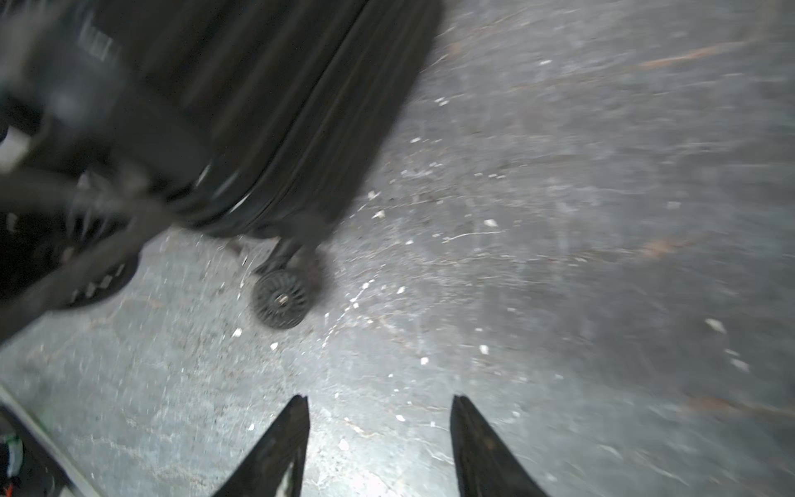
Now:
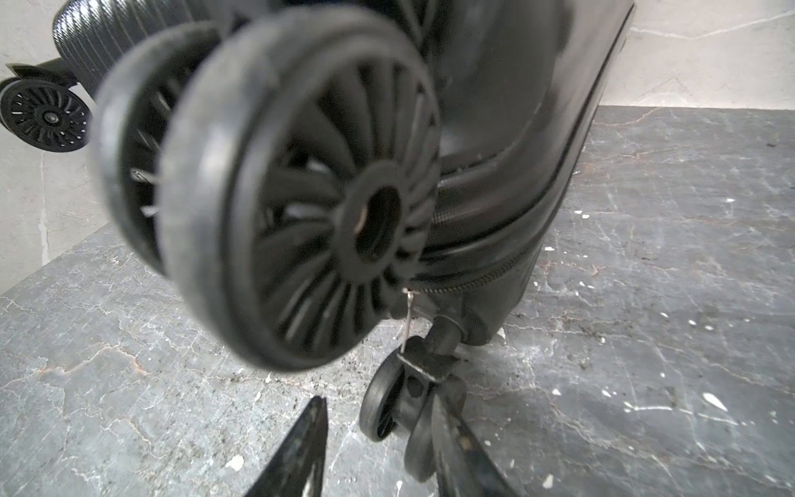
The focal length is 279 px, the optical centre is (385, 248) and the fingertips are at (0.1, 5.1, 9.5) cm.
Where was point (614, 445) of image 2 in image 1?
[435, 262]
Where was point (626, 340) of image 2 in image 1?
[453, 198]
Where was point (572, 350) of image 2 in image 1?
[421, 213]
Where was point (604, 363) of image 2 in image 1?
[438, 217]
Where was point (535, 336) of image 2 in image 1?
[400, 211]
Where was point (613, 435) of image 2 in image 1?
[435, 257]
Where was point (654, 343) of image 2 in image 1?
[468, 195]
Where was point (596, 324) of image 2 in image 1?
[437, 192]
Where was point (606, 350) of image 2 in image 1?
[440, 208]
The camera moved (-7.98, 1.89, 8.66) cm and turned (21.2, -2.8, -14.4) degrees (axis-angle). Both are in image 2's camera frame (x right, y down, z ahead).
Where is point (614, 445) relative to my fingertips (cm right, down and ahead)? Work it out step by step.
Same point in image 1: (435, 262)
Lens distortion: small
Without the rotation = (435, 262) rotated by (-21.2, 2.8, 14.4) degrees = (435, 388)
Parallax in x = 435 - 614 = -179 px
Pixels from centre = 435 - 385 = 50 px
Depth = (focal length × move right - pixels from centre × move ahead) / parallax = (279 × (-7.98) - 50 × 8.66) / (-179) = (-2226.42 - 433) / (-179) = -2659.42 / (-179) = 14.9 cm
Right of the camera ≈ 12.3 cm
Down from the camera ≈ 9.8 cm
Offset = (right, down, depth) - fingertips = (12.3, 9.8, 14.9) - (0.1, 5.1, 9.5) = (12.2, 4.7, 5.4) cm
Between the fingers? no
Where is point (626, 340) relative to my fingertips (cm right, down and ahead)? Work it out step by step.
Same point in image 1: (453, 198)
Lens distortion: small
Without the rotation = (453, 198) rotated by (-21.2, 2.8, 14.4) degrees = (466, 322)
Parallax in x = 466 - 626 = -160 px
Pixels from centre = 466 - 385 = 81 px
Depth = (focal length × move right - pixels from centre × move ahead) / parallax = (279 × (-7.98) - 81 × 8.66) / (-160) = (-2226.42 - 701.46) / (-160) = -2927.88 / (-160) = 18.3 cm
Right of the camera ≈ 15.9 cm
Down from the camera ≈ 5.6 cm
Offset = (right, down, depth) - fingertips = (15.9, 5.6, 18.3) - (0.1, 5.1, 9.5) = (15.8, 0.5, 8.8) cm
Between the fingers? no
